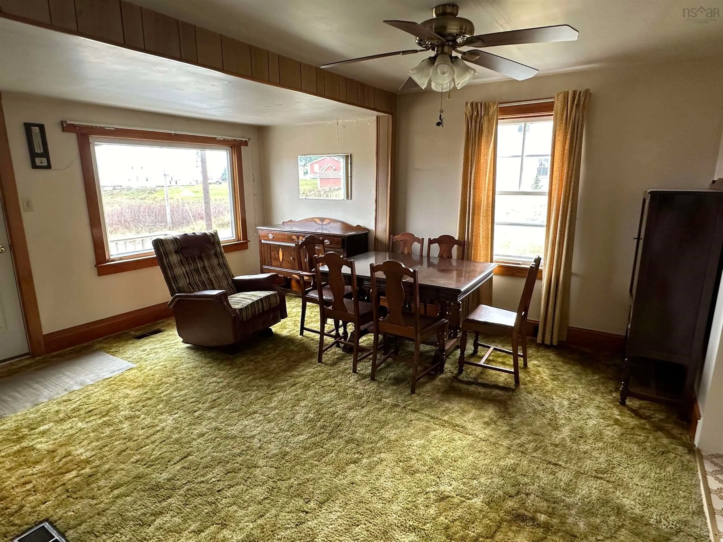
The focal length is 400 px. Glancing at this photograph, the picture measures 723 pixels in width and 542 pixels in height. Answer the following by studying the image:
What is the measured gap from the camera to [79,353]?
3.68m

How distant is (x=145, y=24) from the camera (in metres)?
2.13

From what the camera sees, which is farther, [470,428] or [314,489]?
[470,428]

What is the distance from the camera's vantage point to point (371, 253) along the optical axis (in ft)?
14.0

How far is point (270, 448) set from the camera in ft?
7.70

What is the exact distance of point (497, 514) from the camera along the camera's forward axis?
74.0 inches

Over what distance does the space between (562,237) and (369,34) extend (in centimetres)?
237

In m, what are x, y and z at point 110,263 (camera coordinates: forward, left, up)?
(4.14, 2.61, 0.08)

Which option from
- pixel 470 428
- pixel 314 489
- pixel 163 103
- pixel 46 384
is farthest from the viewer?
pixel 163 103

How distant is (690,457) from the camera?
7.42 feet

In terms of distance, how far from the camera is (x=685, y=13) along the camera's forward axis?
221cm

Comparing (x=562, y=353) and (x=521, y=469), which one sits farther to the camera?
(x=562, y=353)

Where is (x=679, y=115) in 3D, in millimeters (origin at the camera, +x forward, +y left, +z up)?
(3137, -2502, 1228)

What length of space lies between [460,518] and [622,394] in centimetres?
169

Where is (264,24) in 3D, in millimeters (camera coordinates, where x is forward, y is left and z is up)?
(2363, 573, 1462)

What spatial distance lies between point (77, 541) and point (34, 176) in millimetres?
3158

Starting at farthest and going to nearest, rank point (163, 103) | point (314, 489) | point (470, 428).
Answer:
point (163, 103) > point (470, 428) > point (314, 489)

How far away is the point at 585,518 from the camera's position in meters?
1.86

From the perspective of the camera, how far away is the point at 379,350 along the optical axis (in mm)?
3607

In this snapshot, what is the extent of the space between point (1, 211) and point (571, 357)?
5.06m

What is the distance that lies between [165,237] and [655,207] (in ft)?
12.7

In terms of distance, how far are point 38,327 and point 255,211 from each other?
2929 mm
